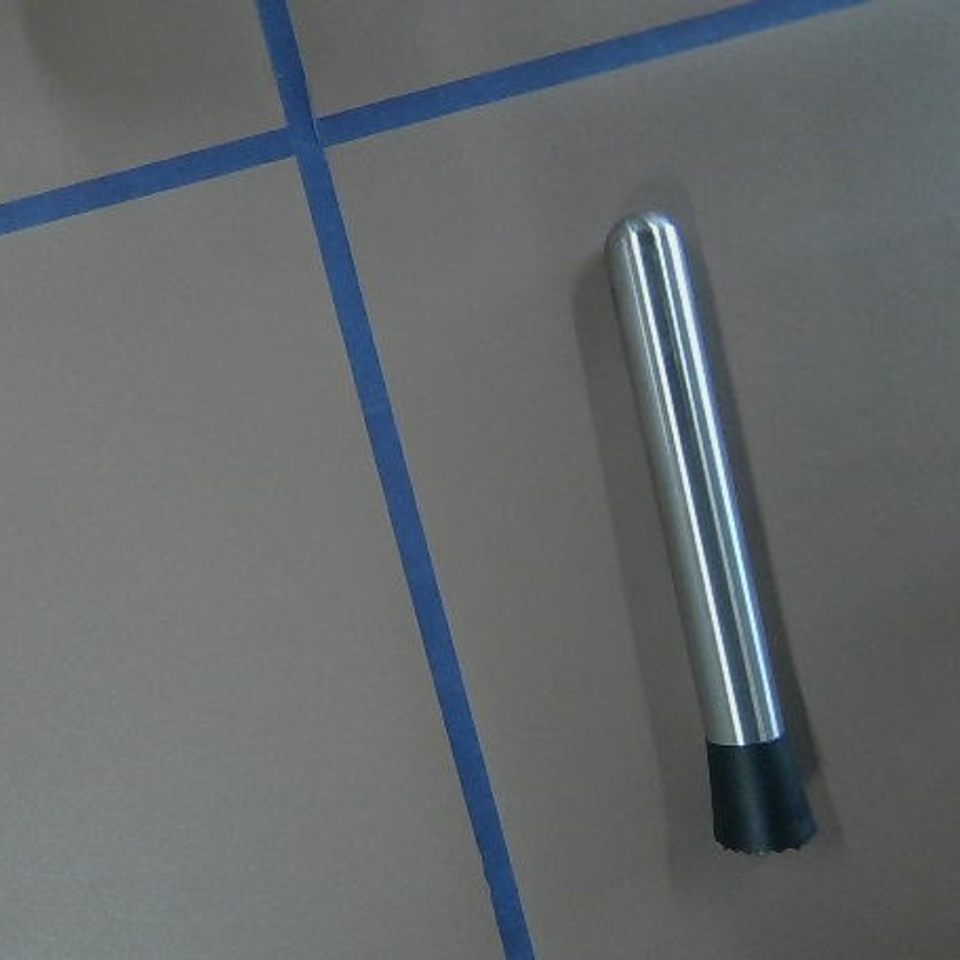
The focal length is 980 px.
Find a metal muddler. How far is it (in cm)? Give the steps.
Pixel: (763, 815)
Endpoints: (626, 220), (769, 850)
Apparent size = √((769 − 626)² + (850 − 220)²) = 646 px
Physical size ≈ 21.1 cm
Distance from the camera = focal length × physical size ÷ apparent size = 980 × 21.1 ÷ 646 = 32.0 cm
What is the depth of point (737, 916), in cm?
34.2
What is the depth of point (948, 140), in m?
0.325
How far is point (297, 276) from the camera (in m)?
0.329
